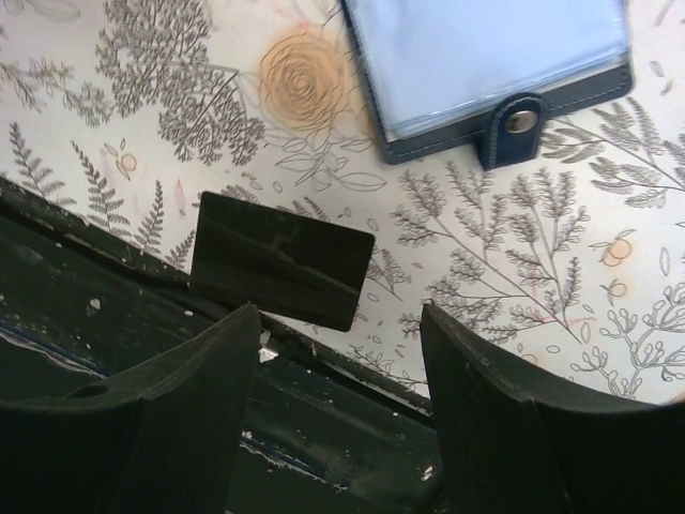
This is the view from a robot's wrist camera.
Suppose the frame were flipped horizontally; would the dark card seen at 293,265 then be leftward of the wallet seen at 457,72?
=> no
Which way do you tap the wallet seen at 457,72, right or left in this view, to open the gap between it and the dark card seen at 293,265?
=> right
After rotating the image 180 degrees, would the wallet seen at 457,72 be shown lower than the dark card seen at 293,265?
=> yes
